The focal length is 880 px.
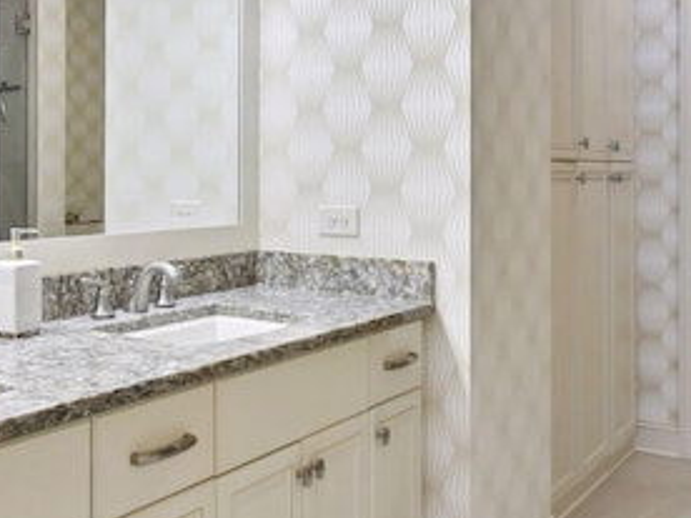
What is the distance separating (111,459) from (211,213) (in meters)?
1.20

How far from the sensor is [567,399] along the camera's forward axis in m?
3.19

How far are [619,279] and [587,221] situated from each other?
488 millimetres

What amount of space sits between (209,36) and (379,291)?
0.88 metres

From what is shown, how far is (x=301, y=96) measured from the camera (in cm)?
250

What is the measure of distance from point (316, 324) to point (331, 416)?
20 cm

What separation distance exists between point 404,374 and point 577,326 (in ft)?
4.03

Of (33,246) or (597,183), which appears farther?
(597,183)

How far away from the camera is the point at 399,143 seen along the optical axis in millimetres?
2342

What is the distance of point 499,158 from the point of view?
241 cm

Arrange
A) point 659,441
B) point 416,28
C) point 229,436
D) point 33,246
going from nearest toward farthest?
point 229,436 → point 33,246 → point 416,28 → point 659,441

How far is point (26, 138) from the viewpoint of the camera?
1.99 meters

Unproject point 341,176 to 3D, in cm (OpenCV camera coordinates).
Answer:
(-1, -23, 245)

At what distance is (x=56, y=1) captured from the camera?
6.80 ft

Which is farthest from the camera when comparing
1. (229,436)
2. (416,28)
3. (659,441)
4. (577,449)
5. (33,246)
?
(659,441)

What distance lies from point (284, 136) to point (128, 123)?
47 cm

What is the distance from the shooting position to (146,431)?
144cm

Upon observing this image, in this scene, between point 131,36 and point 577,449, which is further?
point 577,449

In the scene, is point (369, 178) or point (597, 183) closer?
point (369, 178)

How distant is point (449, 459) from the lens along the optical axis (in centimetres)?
233

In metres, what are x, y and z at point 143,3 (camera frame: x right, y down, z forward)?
(-0.55, -0.70, 2.33)

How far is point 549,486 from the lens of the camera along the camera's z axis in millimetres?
2843

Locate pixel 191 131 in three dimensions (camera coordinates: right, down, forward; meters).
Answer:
(-0.44, -0.36, 2.44)
